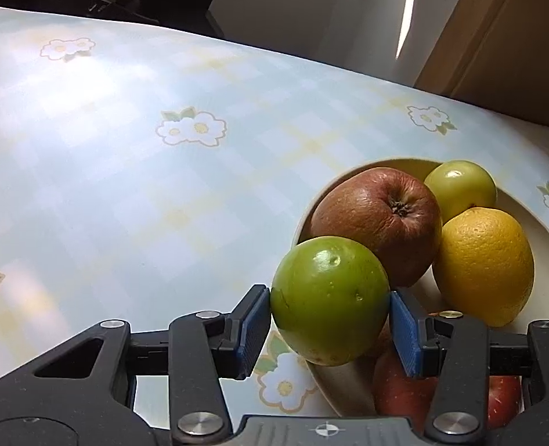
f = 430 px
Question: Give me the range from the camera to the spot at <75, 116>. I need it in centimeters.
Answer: 26

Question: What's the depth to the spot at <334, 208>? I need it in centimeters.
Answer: 19

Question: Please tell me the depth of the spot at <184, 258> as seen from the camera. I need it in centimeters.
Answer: 22

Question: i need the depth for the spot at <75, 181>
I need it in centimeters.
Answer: 23

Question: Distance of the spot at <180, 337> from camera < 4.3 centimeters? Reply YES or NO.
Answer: NO

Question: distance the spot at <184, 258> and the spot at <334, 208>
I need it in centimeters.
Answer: 8

